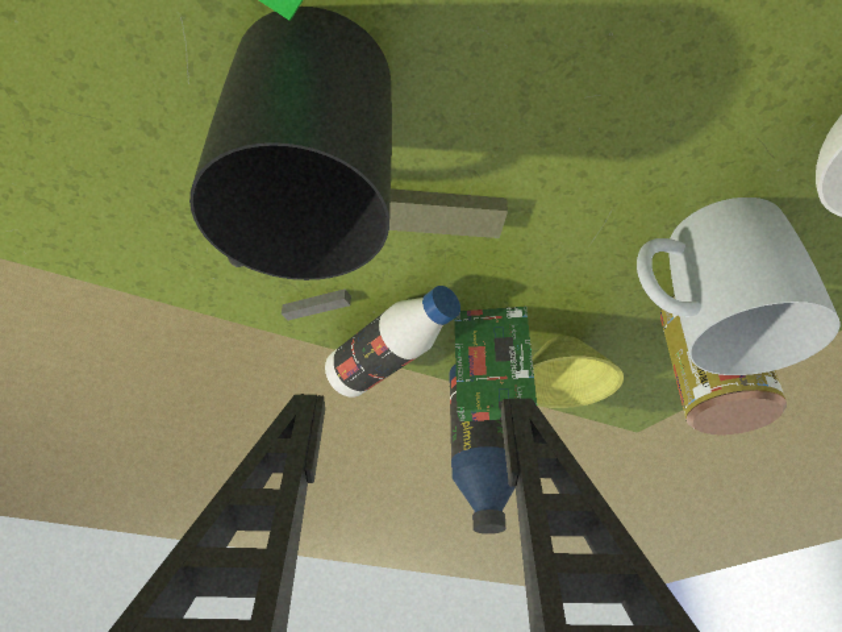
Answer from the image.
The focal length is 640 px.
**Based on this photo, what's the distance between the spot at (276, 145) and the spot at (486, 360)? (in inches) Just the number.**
12.3

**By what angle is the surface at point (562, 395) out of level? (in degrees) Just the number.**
54

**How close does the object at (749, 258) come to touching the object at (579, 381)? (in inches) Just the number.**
3.6

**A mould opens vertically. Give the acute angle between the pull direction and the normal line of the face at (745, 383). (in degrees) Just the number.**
90

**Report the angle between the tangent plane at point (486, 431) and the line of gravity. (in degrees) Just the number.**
0

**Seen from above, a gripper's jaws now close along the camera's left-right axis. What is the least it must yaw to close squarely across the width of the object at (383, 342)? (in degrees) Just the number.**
38

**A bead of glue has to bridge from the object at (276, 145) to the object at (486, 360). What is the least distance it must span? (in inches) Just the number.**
8.2

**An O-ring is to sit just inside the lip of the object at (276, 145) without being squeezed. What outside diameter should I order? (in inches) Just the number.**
3.7

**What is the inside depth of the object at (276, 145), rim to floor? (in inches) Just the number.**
4.2

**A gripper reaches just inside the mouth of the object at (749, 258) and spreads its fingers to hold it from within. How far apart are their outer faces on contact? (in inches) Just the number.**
3.6

